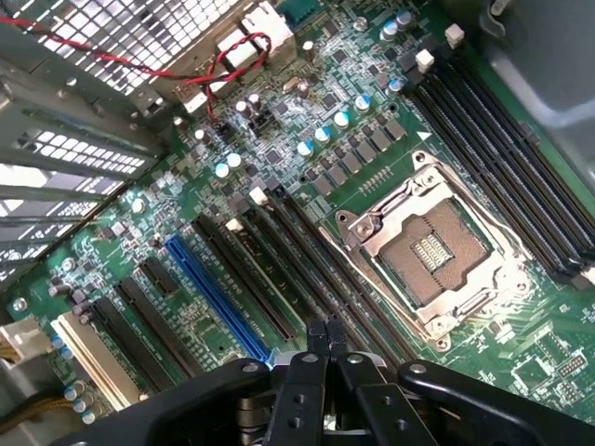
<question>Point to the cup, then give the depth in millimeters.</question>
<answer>can't see any cup</answer>
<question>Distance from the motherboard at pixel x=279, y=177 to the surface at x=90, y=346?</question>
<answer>about 150 mm</answer>
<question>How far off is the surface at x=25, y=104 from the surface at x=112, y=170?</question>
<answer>about 74 mm</answer>
